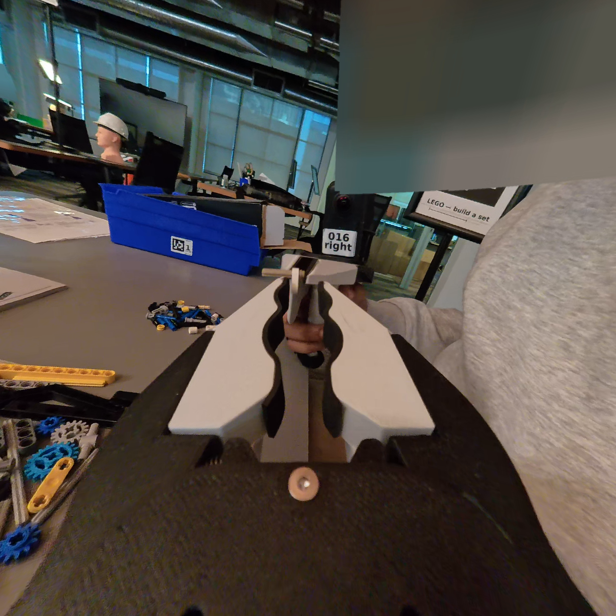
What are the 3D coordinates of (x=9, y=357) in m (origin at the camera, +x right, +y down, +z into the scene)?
(-0.236, 0.039, 0.205)

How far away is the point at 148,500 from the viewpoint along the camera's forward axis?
0.158 feet

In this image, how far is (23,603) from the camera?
1.57 inches

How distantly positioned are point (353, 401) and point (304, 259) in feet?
0.439

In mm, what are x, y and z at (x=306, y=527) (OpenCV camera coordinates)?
(0, 38, 45)

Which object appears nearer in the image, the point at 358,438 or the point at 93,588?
the point at 93,588

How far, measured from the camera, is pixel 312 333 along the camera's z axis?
0.252 m

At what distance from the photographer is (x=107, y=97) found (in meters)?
4.788

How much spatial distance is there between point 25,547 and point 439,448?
17.7 cm

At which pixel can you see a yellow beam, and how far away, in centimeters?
(56,373), 19.3 centimeters

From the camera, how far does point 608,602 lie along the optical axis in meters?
0.104

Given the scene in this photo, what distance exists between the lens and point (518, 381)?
0.182 m

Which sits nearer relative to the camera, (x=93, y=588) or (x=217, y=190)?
(x=93, y=588)

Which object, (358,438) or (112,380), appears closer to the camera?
(358,438)

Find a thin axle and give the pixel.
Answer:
(275, 272)

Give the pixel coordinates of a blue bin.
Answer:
(180, 226)

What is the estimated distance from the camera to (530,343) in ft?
0.611

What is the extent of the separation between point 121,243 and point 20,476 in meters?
0.465

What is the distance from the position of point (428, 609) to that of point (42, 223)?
71.8cm

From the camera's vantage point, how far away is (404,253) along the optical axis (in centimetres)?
448.2

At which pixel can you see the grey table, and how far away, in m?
(110,286), 0.345 m
